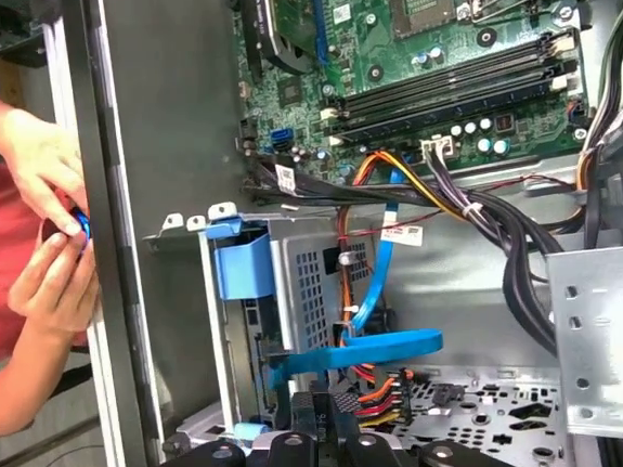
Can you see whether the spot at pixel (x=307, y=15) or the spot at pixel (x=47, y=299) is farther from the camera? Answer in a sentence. Checking the spot at pixel (x=307, y=15) against the spot at pixel (x=47, y=299), the farther from the camera turns out to be the spot at pixel (x=47, y=299).
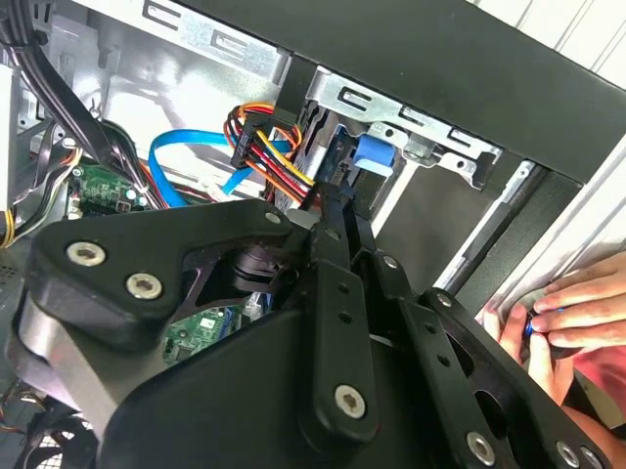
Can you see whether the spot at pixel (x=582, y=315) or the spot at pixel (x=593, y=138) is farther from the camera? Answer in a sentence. Checking the spot at pixel (x=582, y=315) against the spot at pixel (x=593, y=138), the farther from the camera turns out to be the spot at pixel (x=582, y=315).
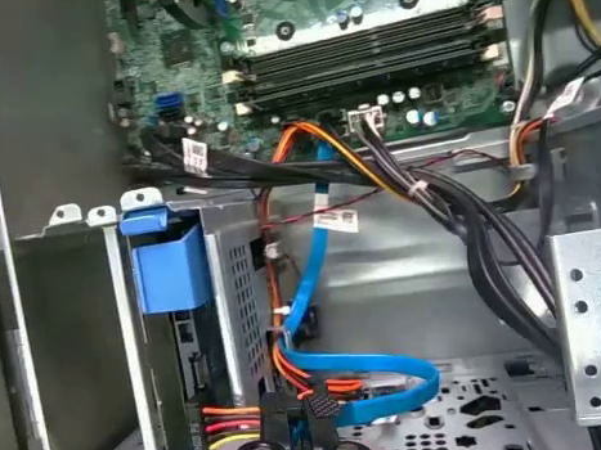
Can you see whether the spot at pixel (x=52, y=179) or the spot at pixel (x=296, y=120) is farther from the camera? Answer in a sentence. Checking the spot at pixel (x=52, y=179) against the spot at pixel (x=296, y=120), the farther from the camera turns out to be the spot at pixel (x=296, y=120).
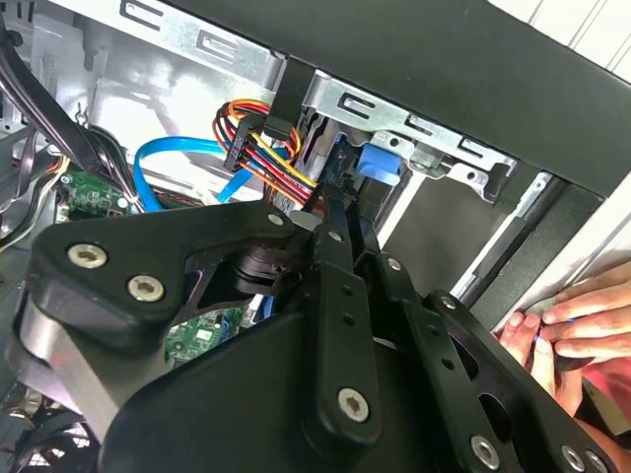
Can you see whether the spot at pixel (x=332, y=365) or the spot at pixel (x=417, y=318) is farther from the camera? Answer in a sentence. Checking the spot at pixel (x=332, y=365) against the spot at pixel (x=417, y=318), the farther from the camera turns out to be the spot at pixel (x=417, y=318).
